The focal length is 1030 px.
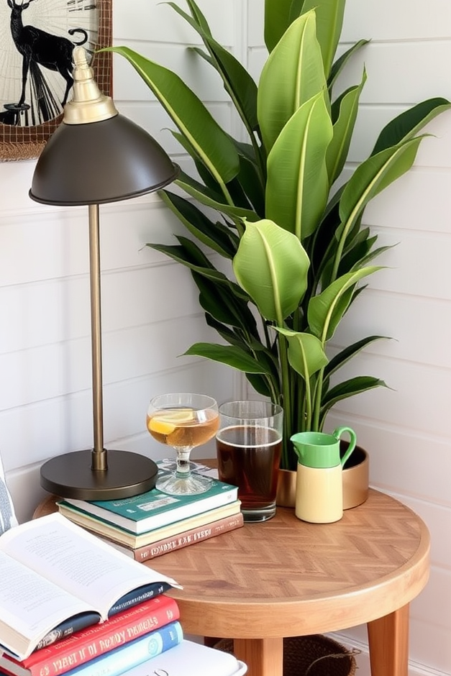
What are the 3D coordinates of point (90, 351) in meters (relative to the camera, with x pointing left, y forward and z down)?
(0.28, 2.15, 0.03)

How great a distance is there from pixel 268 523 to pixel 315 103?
2.56 ft

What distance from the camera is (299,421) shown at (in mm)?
2159

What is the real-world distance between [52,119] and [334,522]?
95 centimetres

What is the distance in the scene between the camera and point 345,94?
203 cm

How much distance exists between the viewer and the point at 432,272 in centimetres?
219

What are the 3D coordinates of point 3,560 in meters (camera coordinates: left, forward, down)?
(0.31, 1.46, 0.31)

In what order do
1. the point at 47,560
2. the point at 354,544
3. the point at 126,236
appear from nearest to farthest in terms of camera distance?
the point at 47,560
the point at 354,544
the point at 126,236

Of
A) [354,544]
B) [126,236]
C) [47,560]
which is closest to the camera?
[47,560]

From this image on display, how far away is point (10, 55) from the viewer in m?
1.90

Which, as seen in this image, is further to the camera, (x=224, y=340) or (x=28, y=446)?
(x=224, y=340)

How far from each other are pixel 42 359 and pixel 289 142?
26.3 inches

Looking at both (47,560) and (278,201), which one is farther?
(278,201)

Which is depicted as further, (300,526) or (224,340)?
(224,340)

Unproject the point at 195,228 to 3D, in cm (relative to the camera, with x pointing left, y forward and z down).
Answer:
(6, 217, -23)

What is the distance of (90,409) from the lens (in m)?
2.21

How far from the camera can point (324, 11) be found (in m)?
1.98

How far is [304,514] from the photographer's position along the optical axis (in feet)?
6.45

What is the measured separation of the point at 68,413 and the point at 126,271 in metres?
0.34

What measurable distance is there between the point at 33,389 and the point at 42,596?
727mm

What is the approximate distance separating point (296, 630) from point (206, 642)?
836mm

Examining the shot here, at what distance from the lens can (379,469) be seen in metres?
2.37

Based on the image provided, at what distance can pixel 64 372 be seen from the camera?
2141mm
